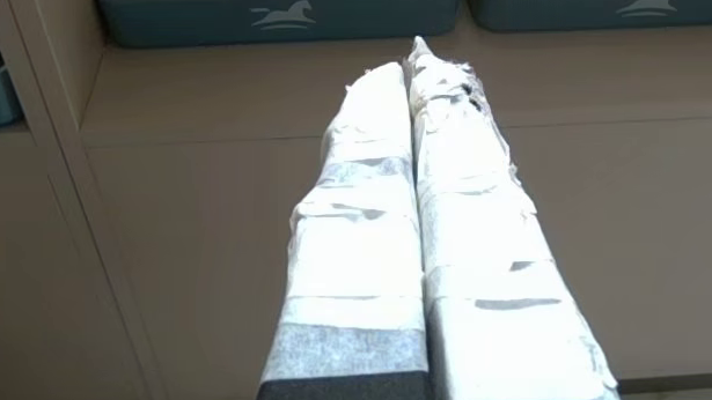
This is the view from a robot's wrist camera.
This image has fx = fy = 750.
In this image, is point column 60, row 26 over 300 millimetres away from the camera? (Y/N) Y
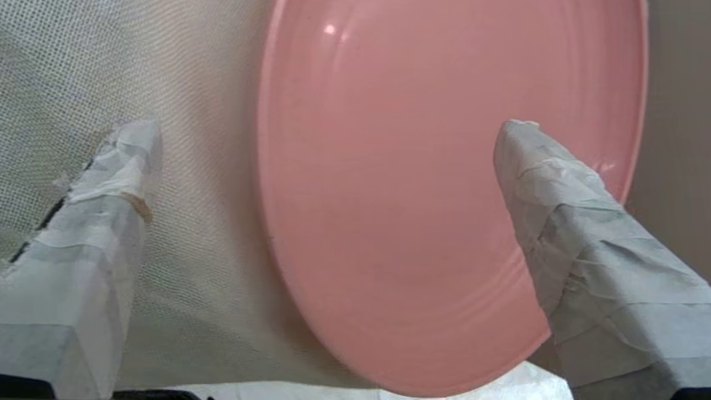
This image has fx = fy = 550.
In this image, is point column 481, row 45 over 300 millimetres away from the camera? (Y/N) N
